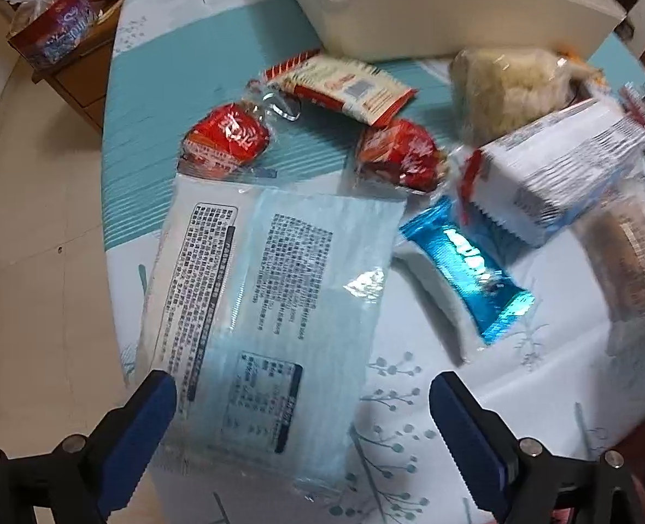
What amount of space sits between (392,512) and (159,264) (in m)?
0.223

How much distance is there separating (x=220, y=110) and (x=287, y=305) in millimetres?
139

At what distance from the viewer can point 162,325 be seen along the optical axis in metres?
0.194

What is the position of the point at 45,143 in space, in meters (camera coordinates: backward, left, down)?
(-1.140, 1.317, -0.610)

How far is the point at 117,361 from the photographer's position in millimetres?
871

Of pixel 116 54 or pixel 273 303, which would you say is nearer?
pixel 273 303

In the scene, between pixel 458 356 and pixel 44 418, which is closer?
pixel 458 356

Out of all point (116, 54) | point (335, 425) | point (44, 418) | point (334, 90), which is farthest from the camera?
point (44, 418)

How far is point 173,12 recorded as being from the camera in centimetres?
31.9

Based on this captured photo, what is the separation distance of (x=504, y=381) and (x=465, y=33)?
0.906ft

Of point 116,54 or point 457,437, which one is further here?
point 116,54

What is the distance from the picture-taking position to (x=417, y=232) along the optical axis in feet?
0.636

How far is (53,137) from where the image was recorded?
3.748 feet

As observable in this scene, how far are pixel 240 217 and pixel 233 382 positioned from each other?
0.341 feet

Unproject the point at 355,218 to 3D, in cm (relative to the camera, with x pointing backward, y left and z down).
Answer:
(-21.1, -2.1, -2.7)

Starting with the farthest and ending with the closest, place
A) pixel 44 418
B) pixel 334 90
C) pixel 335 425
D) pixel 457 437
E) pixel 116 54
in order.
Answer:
pixel 44 418, pixel 116 54, pixel 334 90, pixel 335 425, pixel 457 437

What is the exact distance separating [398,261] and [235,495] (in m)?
0.185

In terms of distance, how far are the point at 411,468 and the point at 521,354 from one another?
0.104m

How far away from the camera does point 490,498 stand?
6.3cm

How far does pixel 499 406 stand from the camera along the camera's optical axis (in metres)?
0.183

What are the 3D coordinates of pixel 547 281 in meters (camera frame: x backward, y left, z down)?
(-0.205, -0.164, 0.011)

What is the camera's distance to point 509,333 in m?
0.197

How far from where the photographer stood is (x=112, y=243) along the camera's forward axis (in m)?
0.230
